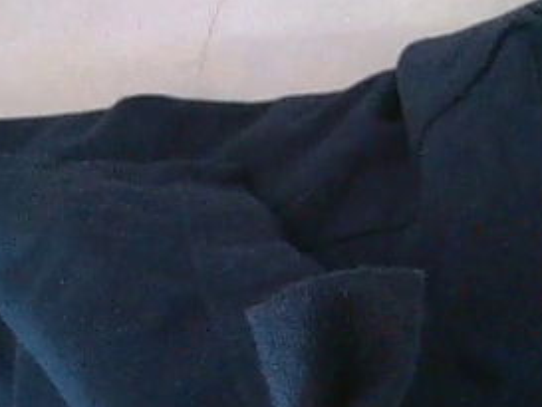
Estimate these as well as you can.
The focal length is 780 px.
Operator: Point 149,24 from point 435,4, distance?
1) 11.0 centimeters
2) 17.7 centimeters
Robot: 1)
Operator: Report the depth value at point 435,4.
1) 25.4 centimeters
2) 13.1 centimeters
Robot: 1)
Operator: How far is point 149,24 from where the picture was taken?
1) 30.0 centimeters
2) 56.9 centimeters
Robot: 1)
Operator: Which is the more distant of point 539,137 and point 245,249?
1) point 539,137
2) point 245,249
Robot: 2)
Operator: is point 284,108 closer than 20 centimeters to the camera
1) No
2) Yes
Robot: 1)
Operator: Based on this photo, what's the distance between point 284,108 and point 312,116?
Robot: 1.2 centimeters.
